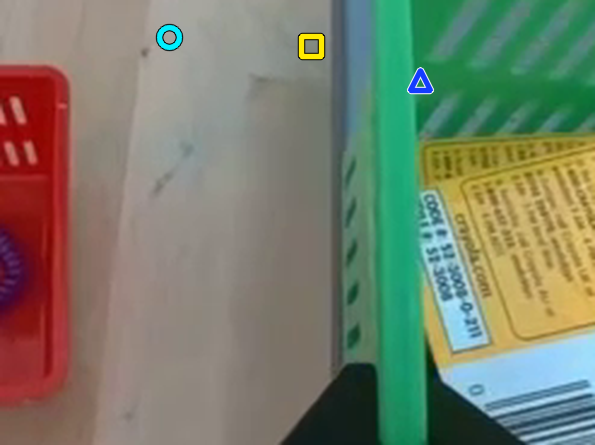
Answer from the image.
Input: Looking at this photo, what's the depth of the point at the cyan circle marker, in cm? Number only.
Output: 34.8
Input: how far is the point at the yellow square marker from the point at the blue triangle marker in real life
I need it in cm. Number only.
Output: 21.5
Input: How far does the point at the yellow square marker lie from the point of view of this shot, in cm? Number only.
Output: 35.6
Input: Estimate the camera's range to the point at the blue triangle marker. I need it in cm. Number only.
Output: 14.8
